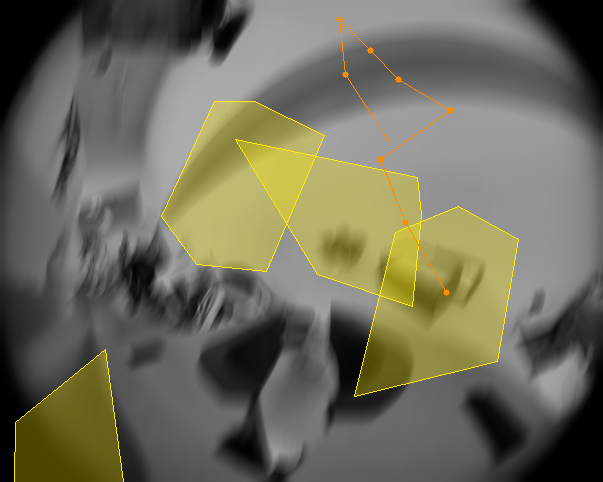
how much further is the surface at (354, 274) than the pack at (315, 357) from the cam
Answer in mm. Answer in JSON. {"value_mm": 289}
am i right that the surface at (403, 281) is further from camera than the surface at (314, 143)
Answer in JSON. {"value": false}
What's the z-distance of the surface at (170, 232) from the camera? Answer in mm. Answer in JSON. {"value_mm": 1962}
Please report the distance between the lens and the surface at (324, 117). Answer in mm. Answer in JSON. {"value_mm": 448}
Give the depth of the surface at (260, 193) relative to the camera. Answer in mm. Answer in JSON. {"value_mm": 728}
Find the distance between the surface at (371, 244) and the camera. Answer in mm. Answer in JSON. {"value_mm": 558}
